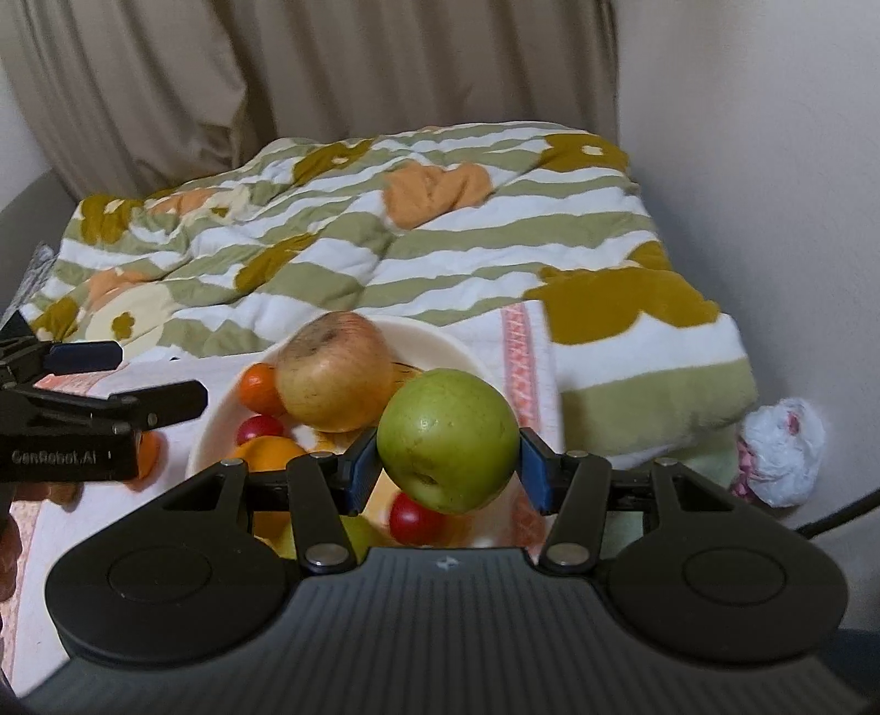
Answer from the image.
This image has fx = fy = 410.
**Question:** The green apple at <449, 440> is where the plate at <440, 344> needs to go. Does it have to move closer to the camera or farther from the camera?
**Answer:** closer

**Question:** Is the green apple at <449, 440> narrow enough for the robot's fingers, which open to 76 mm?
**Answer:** Yes.

